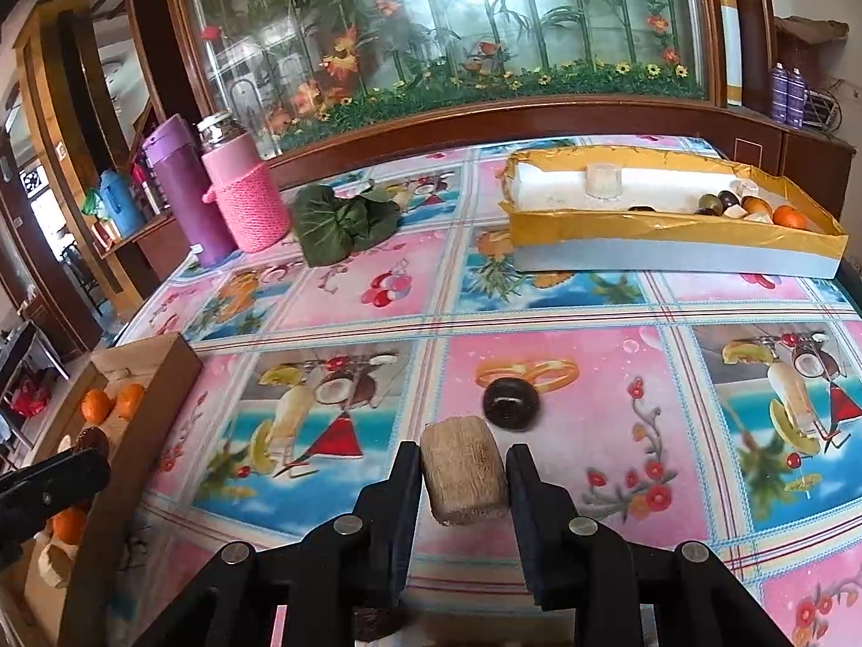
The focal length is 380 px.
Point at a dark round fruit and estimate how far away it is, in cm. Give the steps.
Location: (510, 403)
Opposite edges: (482, 404), (541, 404)
Size in pixels = 541 - 482 = 59 px
Physical size ~ 2.7 cm
Depth = focal length * physical size / size in pixels = 380 * 2.7 / 59 = 17.4 cm
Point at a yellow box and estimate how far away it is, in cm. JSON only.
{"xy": [675, 232], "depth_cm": 20.6}
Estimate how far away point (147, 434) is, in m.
0.19
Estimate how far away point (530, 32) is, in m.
0.86
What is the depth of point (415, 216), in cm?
37.1
